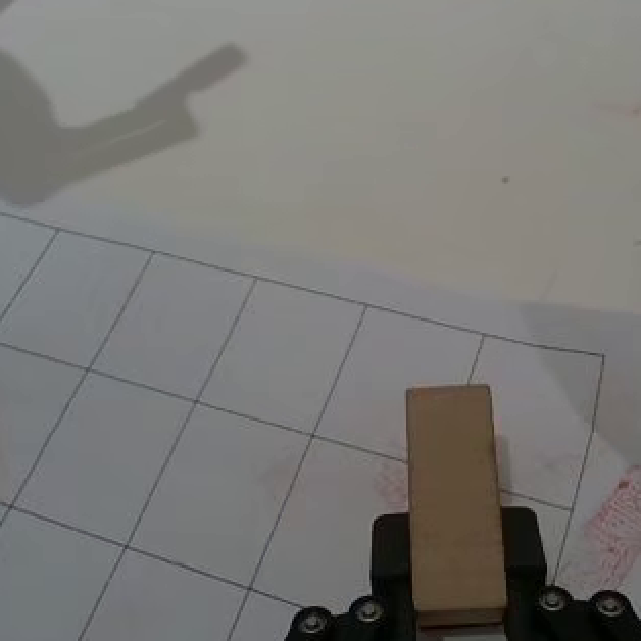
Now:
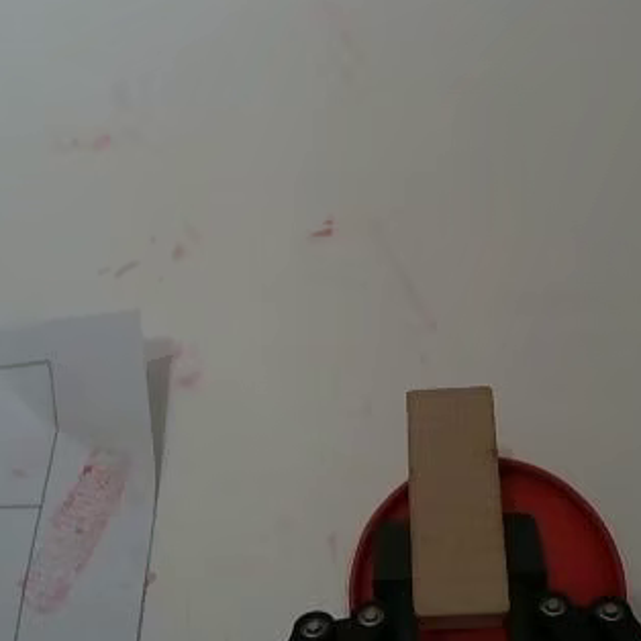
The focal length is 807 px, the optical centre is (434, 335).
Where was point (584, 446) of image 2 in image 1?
out of view
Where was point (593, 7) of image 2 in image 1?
out of view
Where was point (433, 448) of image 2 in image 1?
moved
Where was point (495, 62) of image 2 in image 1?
out of view
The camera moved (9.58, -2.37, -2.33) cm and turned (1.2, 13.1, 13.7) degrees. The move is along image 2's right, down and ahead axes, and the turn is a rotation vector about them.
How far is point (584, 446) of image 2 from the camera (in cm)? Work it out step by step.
Same point in image 1: out of view, so can't triangulate
Depth ≈ 22.2 cm
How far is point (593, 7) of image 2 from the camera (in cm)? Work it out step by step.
Same point in image 1: out of view, so can't triangulate
Depth ≈ 28.5 cm
